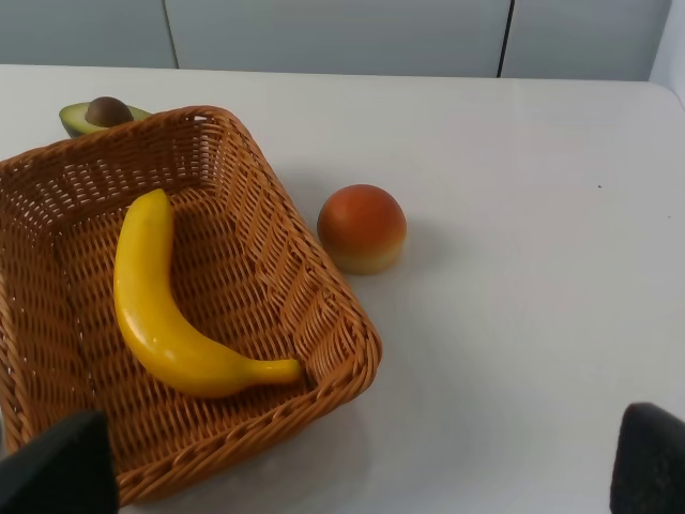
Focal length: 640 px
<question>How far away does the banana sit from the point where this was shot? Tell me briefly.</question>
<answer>By my estimate, the banana is 39.2cm from the camera.</answer>
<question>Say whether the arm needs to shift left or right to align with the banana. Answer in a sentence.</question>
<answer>To reach the banana, the hand has to go left.</answer>
